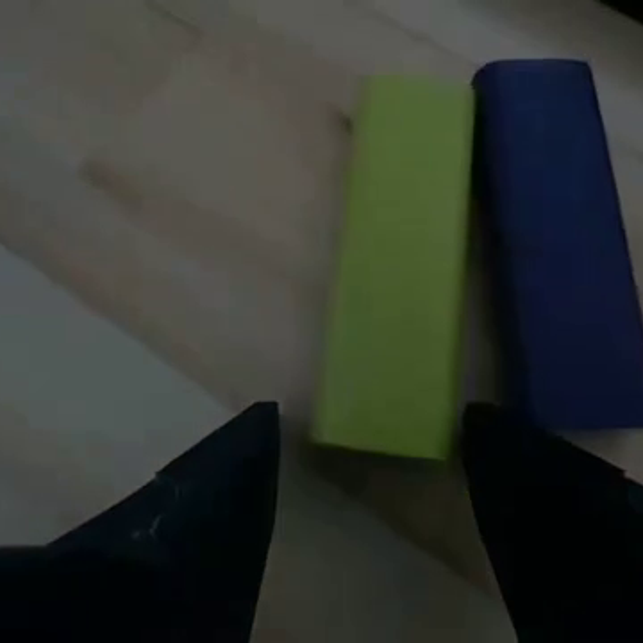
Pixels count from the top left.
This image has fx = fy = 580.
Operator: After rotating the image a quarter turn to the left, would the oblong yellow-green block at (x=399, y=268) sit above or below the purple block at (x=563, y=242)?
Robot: below
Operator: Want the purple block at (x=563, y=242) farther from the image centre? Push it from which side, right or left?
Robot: left
